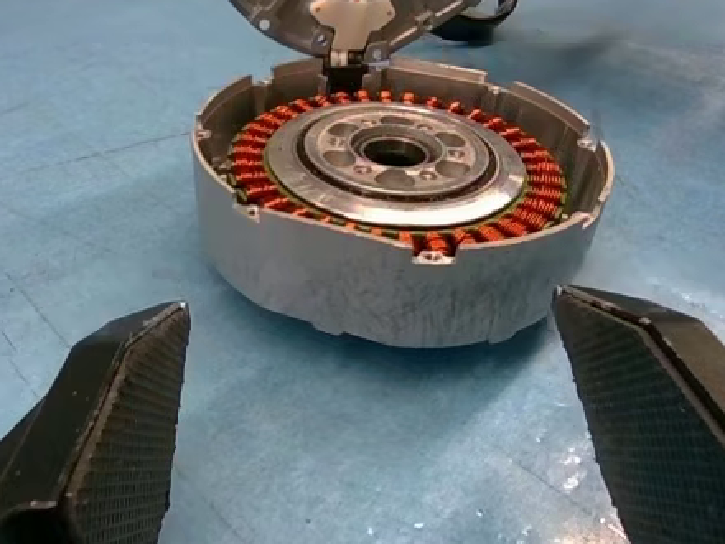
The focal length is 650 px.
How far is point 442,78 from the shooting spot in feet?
0.564

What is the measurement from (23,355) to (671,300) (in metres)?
0.141

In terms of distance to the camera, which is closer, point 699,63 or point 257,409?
point 257,409

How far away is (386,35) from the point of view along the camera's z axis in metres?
0.172

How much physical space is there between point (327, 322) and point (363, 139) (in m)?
0.048

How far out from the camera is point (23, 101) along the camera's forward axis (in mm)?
203

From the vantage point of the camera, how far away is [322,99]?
0.166 meters

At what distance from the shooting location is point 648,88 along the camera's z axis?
0.239 m

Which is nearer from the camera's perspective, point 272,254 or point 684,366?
point 684,366

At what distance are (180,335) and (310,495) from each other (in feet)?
0.111

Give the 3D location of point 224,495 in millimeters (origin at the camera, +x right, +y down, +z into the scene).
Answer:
(-22, 36, 107)

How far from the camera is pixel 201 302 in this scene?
0.139 m

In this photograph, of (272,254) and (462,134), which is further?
(462,134)

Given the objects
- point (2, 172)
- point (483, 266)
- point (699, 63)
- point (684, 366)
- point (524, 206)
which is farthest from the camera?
point (699, 63)

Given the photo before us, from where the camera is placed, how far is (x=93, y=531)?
0.065 metres

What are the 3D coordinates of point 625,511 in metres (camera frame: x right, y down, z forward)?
(0.035, 0.032, 0.092)

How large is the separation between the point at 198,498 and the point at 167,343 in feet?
0.089

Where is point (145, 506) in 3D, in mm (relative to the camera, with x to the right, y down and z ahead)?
(-28, 31, 86)

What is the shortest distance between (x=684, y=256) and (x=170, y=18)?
21.8cm

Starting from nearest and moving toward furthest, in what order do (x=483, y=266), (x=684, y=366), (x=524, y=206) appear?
(x=684, y=366) < (x=483, y=266) < (x=524, y=206)

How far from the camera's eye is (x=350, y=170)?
0.453 ft

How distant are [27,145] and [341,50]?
0.097 m

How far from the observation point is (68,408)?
2.78 inches
